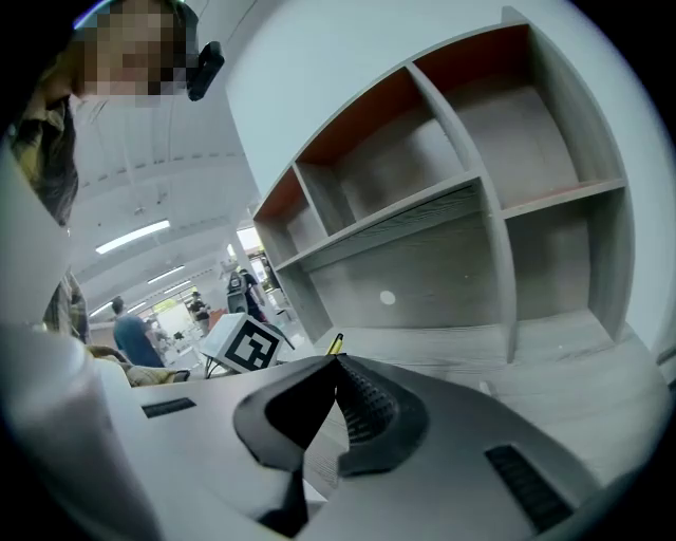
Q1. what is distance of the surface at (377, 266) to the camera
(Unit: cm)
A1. 46.1

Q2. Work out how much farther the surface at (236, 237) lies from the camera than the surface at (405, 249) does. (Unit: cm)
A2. 315.2

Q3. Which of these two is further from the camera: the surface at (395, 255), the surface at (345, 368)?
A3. surface at (395, 255)

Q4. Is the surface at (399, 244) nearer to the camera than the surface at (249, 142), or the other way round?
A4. surface at (399, 244)

